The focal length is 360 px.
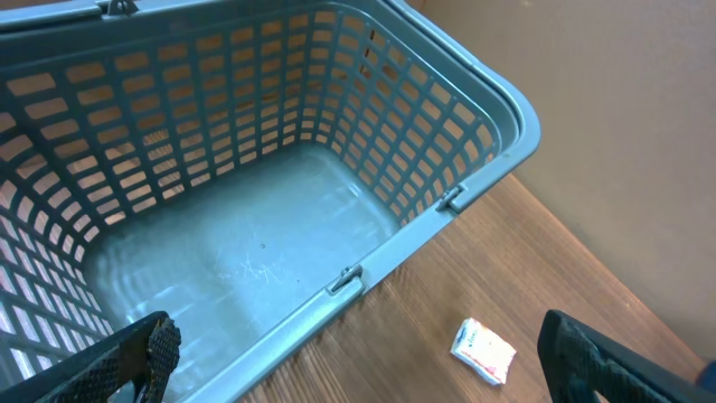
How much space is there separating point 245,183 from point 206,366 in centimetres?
23.8

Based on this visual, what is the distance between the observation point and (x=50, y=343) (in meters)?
0.224

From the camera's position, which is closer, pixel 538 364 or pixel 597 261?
pixel 538 364

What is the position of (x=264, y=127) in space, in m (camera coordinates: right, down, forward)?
(-0.128, -0.103, 0.492)

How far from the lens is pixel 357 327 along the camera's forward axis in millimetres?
469

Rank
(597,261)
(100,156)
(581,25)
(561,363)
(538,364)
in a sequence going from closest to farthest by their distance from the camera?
(561,363) → (100,156) → (538,364) → (581,25) → (597,261)

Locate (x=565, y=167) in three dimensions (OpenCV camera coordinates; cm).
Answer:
(36.7, -6.3, 64.0)

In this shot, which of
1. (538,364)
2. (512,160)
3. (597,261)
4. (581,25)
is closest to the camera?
(512,160)

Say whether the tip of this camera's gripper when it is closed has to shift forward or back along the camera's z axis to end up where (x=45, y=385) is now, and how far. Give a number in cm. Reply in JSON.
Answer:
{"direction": "back", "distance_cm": 3.5}

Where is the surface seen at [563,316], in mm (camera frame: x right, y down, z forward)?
(49, 27, 85)

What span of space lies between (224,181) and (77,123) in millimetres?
196

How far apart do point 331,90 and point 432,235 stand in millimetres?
326

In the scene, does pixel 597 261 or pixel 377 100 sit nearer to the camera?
pixel 377 100

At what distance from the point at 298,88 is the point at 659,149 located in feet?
1.722

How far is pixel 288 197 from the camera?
1.694ft

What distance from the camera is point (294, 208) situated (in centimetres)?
51.1

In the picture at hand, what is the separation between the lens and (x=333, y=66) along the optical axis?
472 mm

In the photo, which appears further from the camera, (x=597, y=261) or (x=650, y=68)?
(x=597, y=261)

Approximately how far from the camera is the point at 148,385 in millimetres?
84

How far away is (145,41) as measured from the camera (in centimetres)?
30.8

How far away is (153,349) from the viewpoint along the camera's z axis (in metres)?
0.086

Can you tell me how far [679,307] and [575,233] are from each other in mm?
185

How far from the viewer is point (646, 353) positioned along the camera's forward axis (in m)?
0.556

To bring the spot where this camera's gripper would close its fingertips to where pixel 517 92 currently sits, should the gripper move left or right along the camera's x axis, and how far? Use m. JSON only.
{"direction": "right", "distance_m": 0.154}

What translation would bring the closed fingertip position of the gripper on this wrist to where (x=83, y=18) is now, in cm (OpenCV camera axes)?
(-20.5, -17.2, 17.4)

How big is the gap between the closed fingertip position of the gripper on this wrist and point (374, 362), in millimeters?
392

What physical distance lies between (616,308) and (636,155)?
0.250 m
